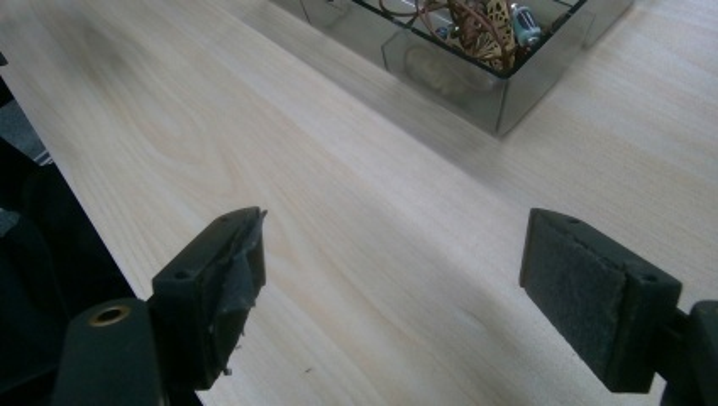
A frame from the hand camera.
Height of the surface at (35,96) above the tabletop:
0.000 m
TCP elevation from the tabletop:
0.040 m
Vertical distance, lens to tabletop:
0.144 m
